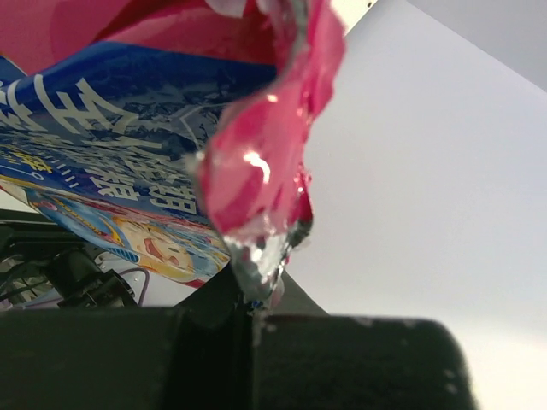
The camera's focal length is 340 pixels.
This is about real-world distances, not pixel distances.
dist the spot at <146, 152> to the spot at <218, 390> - 9.0 centimeters
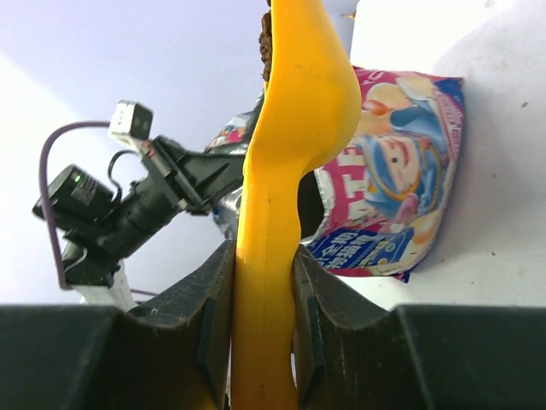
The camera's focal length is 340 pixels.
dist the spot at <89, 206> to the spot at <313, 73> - 32.1 centimeters
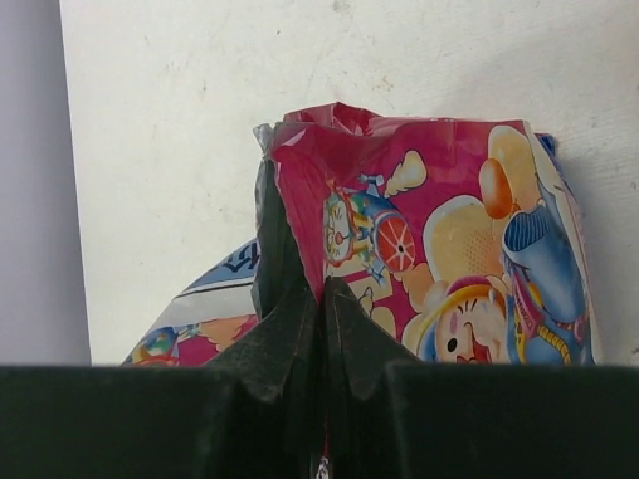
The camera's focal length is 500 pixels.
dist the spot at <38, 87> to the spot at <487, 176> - 77.6 centimeters
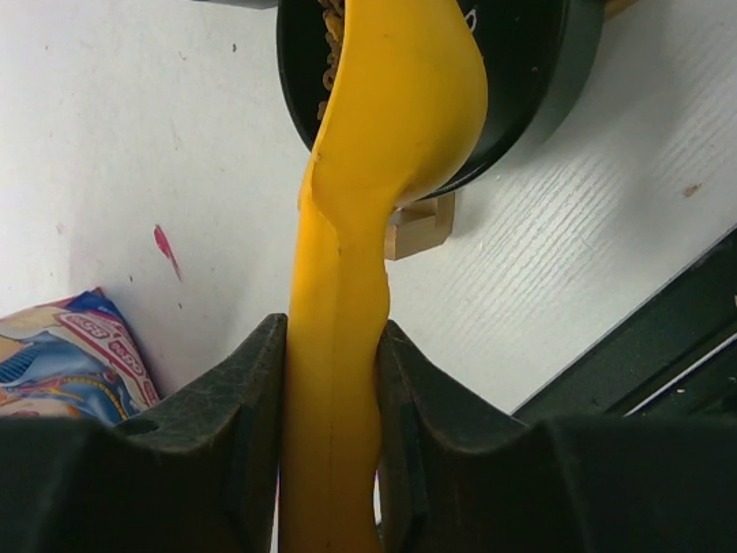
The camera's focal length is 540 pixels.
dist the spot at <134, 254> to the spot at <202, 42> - 20.7 centimeters
